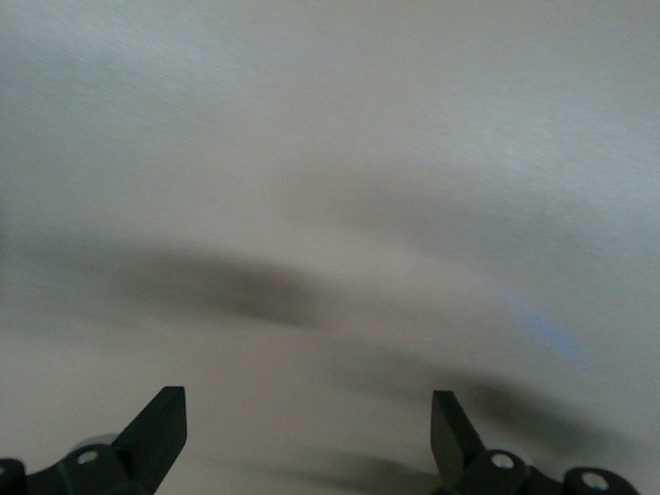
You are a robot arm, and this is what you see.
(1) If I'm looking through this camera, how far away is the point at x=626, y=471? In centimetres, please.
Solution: 25.6 cm
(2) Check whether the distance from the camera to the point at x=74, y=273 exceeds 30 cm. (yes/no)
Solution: no
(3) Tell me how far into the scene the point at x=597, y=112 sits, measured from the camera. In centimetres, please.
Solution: 20.0 cm
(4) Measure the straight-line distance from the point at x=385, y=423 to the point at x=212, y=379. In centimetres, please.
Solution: 10.3 cm
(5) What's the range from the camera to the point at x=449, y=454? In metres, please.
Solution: 0.124 m
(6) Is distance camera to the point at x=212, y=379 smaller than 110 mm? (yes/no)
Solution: no
